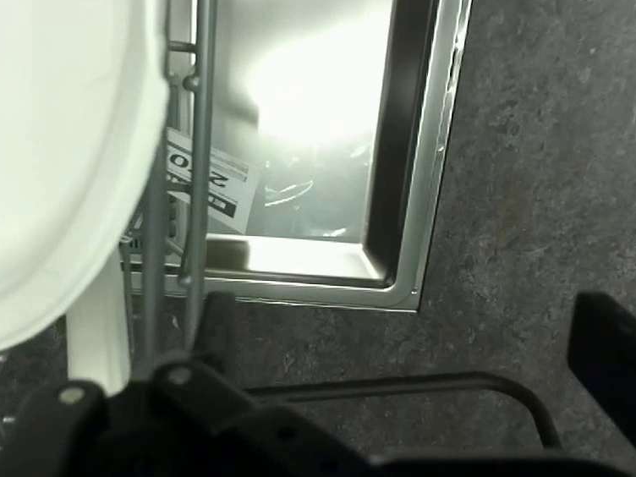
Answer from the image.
Operator: Find the distance between the dark bent chair tube located at x=402, y=386 and the camera. Report lengths in cm.
Robot: Approximately 102.6 cm
Operator: What depth does the camera see the point at x=251, y=328 at? Report lengths in cm.
Robot: Approximately 98.6 cm
Operator: Work out how far the point at x=345, y=383 is from the camera's viewpoint. Report lengths in cm.
Robot: Approximately 102.6 cm
